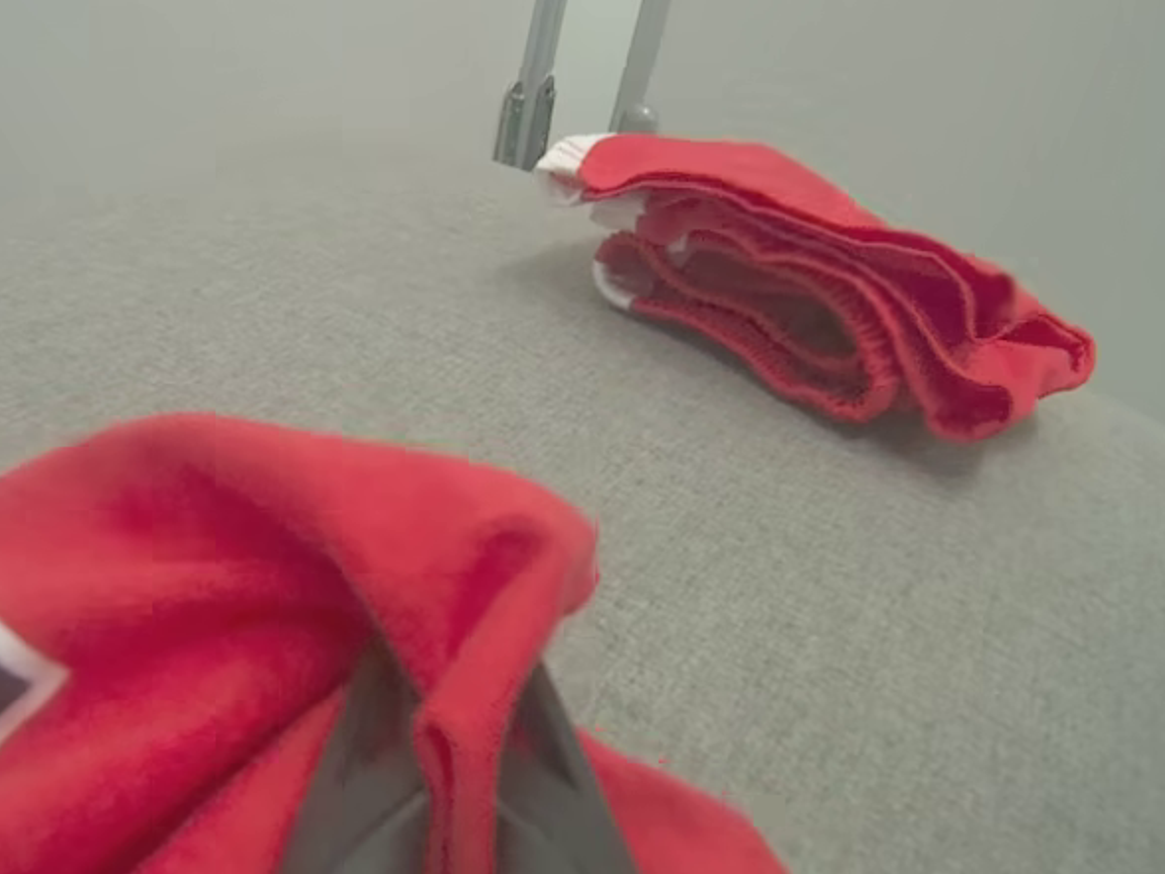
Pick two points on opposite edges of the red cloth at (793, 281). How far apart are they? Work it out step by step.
Physical span ≈ 16.2 cm
Opposite edges: (550, 153), (1033, 407)
Apparent span = √((1033 - 550)² + (407 - 153)²) = 546 px
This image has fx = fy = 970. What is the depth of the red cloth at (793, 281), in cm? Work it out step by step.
Depth = focal length × physical span / apparent span = 970 × 16.2 / 546 = 28.8 cm
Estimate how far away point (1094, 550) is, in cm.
28.8
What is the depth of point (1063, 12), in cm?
81.2
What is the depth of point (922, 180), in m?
0.93
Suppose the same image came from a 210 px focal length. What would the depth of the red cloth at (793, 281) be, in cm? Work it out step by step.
Depth = focal length × physical span / apparent span = 210 × 16.2 / 546 = 6.2 cm
